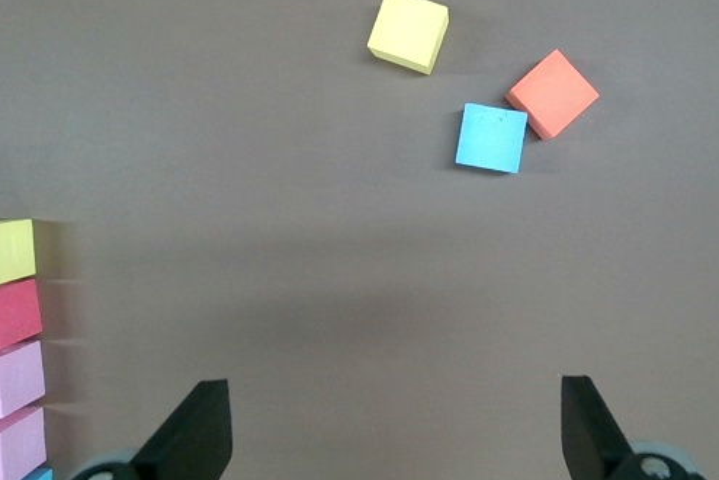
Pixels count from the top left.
the light blue block near (493,130) aperture needed ... 5.8 centimetres.
the yellow cube near (408,31) distance from viewpoint ... 53.8 centimetres.
